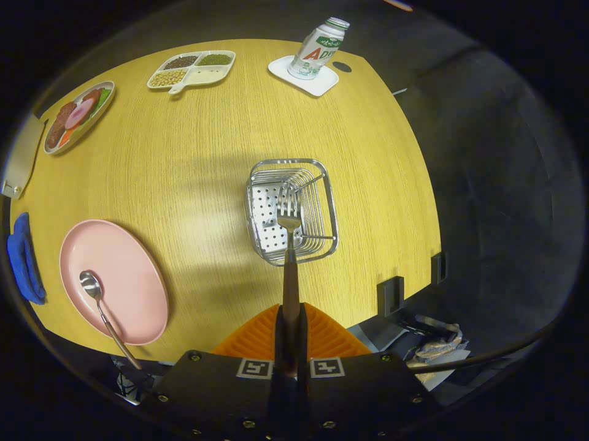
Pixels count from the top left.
- camera to the point at (254, 160) distance pls
a: 0.145 m
b: 0.284 m
c: 0.554 m
- b
- Looking at this photo, what's the depth of the oak-coloured table seen at (204, 153)?
a: 0.260 m
b: 0.134 m
- a
- I'd like the distance from the camera to the point at (458, 175).
a: 0.544 m
b: 0.351 m
- a
- Need depth of the point at (420, 180) from the camera.
a: 1.766 m
b: 0.857 m
c: 0.416 m
- c
- Which of the point at (192, 216) or the point at (357, 290) is the shorter distance from the camera?
a: the point at (357, 290)
b: the point at (192, 216)
- b
- Between the point at (291, 90) and the point at (312, 242), which is further from where the shot was taken?
a: the point at (312, 242)
b: the point at (291, 90)
- b
